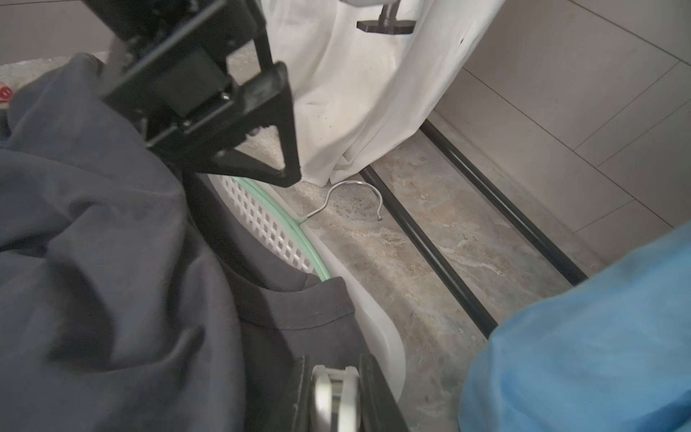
> What distance is the pale clothespin at column 325, row 396 from the camera at in m?
0.068
> From where this photo was taken, how far away is pixel column 405, row 388 in m?
0.247
> Estimate how far from the lens pixel column 414, row 368 is. [m]
0.257
> how far apart pixel column 414, row 368 and the pale clothespin at column 325, row 396
[m]
0.229
> Now find how far pixel column 71, row 146 is from pixel column 400, row 95. [m]
0.317
> Tell me how far it is between pixel column 588, row 217 and pixel column 605, row 203. [m]
0.028
